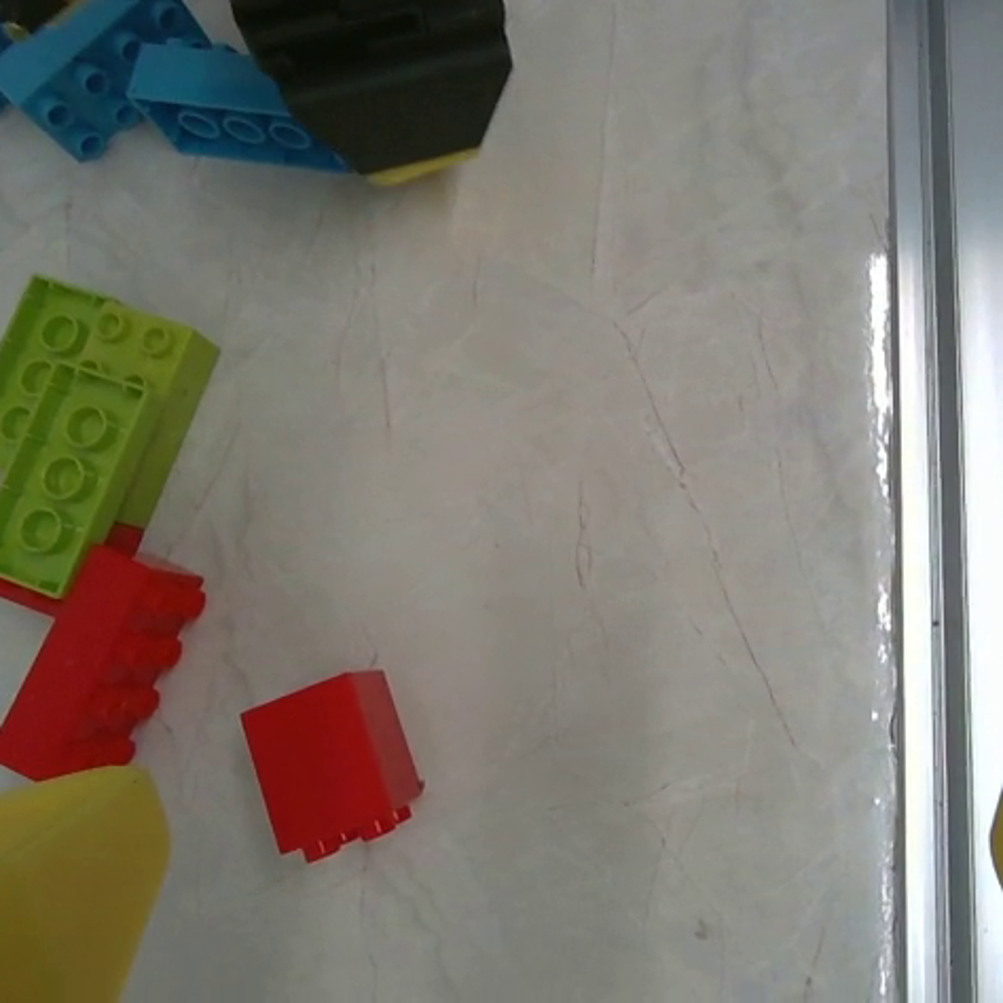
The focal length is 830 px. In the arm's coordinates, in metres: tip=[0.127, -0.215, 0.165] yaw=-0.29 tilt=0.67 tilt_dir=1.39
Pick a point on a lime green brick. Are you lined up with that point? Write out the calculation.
Lime green brick: pixel (83, 443)
Where the gripper would land if lowered straight down: (623, 728)
Gap right in the picture ≈ -0.156 m
Gap up in the picture ≈ 0.084 m
Picture right, in the arm's axes = (cos(yaw), sin(yaw)) = (cos(-0.29), sin(-0.29)) = (0.958, -0.286)
Picture up, in the arm's axes = (-sin(yaw), cos(yaw)) = (0.286, 0.958)
Move = gap right × picture right + gap up × picture up = -0.156 × (0.958, -0.286) + 0.084 × (0.286, 0.958) = (-0.125, 0.125) m
Target = tip + move = (0.127, -0.215) + (-0.125, 0.125) = (0.002, -0.090) m
Length of the move = √((-0.125)² + 0.125²) = 0.177 m
Lined up (within 0.02 m)? 0.177 ≥ 0.02, so no
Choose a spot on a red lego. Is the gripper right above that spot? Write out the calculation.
Red lego: pixel (337, 775)
Where the gripper would land if lowered straight down: (623, 728)
Gap right in the picture ≈ -0.073 m
Gap up in the picture ≈ -0.009 m
Picture right, in the arm's axes = (cos(yaw), sin(yaw)) = (cos(-0.29), sin(-0.29)) = (0.958, -0.286)
Picture up, in the arm's axes = (-sin(yaw), cos(yaw)) = (0.286, 0.958)
Move = gap right × picture right + gap up × picture up = -0.073 × (0.958, -0.286) + (-0.009) × (0.286, 0.958) = (-0.073, 0.012) m
Target = tip + move = (0.127, -0.215) + (-0.073, 0.012) = (0.054, -0.203) m
Length of the move = √((-0.073)² + 0.012²) = 0.074 m
Lined up (within 0.02 m)? 0.074 ≥ 0.02, so no
